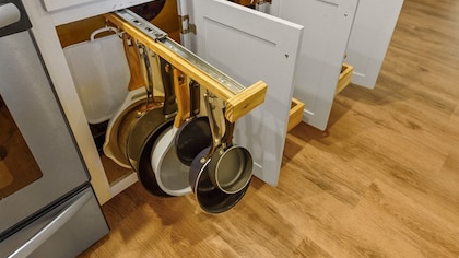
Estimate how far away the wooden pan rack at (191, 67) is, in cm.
62.6
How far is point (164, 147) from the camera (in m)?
0.911
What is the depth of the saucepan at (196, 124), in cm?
85.4
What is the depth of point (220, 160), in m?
0.787
